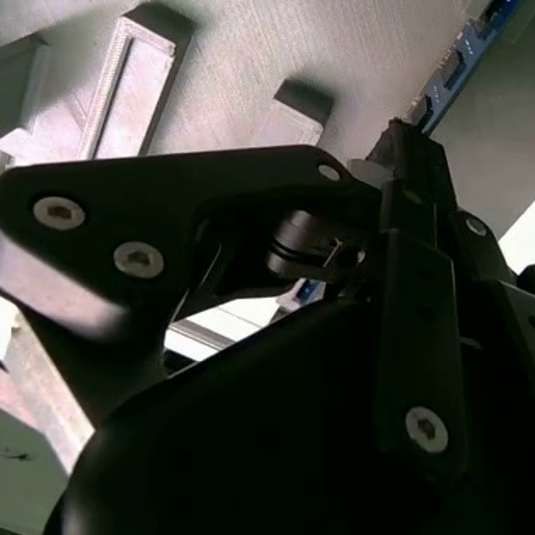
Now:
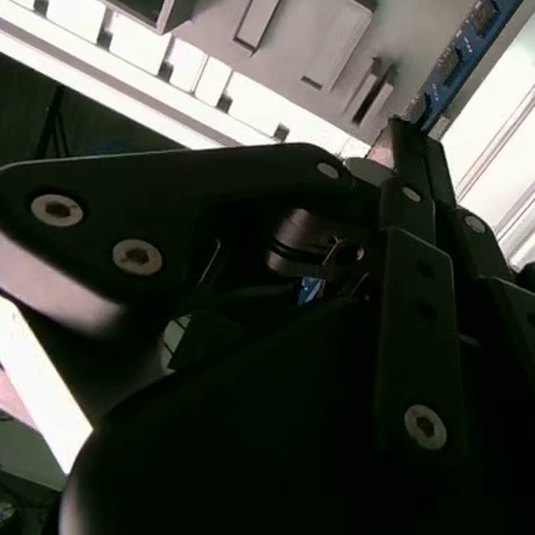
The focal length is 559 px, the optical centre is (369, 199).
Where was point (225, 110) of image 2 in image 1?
hidden
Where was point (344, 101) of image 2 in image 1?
hidden
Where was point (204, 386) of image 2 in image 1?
on the gripper
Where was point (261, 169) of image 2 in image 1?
on the gripper
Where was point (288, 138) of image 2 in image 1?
hidden
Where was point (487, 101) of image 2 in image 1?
[519, 247]
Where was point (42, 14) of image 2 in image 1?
out of view
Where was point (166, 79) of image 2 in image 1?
hidden
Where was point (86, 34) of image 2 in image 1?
out of view
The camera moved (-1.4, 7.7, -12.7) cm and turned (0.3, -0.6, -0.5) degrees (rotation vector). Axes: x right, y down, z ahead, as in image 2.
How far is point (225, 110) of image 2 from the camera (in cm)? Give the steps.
Match in image 1: hidden, so can't triangulate
Estimated depth ≈ 35.2 cm
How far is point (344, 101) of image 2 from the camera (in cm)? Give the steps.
Match in image 1: hidden, so can't triangulate
Estimated depth ≈ 33.0 cm
